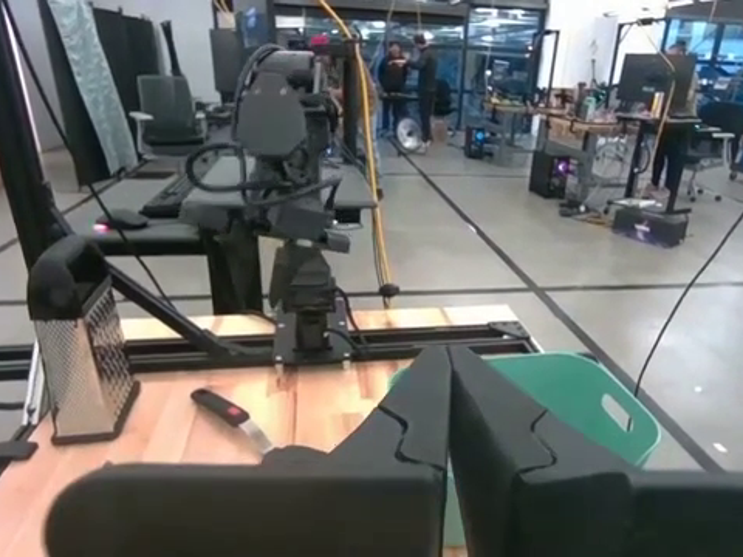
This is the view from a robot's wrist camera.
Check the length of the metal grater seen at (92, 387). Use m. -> 0.257 meters
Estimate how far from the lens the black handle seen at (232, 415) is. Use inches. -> 25.6 inches
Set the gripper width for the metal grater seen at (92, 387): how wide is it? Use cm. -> 10.3 centimeters
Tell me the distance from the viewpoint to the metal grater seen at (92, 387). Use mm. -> 610 millimeters
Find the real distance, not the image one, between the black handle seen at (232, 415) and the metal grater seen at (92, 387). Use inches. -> 6.7 inches
